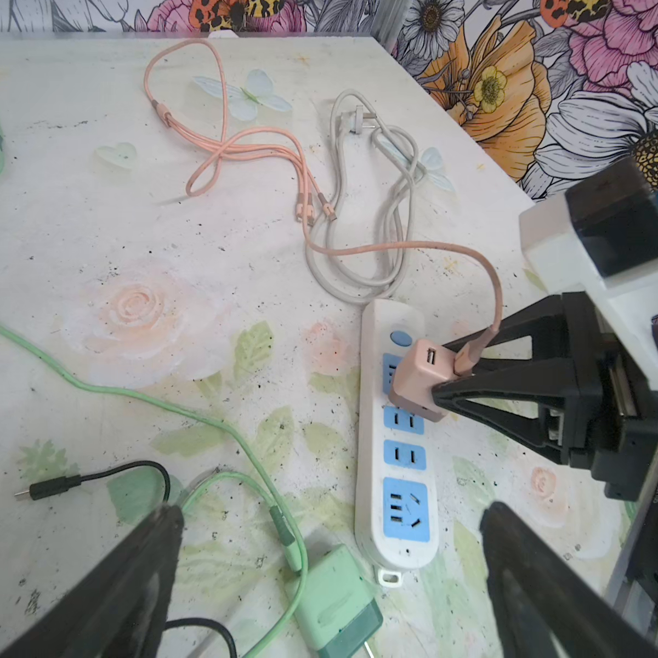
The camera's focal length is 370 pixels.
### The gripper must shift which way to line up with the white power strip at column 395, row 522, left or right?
right

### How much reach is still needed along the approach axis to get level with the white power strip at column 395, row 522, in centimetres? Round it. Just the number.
10

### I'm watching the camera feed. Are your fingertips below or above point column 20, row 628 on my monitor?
above

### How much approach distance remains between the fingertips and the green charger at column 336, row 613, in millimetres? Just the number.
55

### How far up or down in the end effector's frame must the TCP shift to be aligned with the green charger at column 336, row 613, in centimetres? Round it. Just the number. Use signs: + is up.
-15

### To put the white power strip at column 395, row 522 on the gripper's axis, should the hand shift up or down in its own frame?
down

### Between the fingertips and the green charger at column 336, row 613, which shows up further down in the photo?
the green charger at column 336, row 613

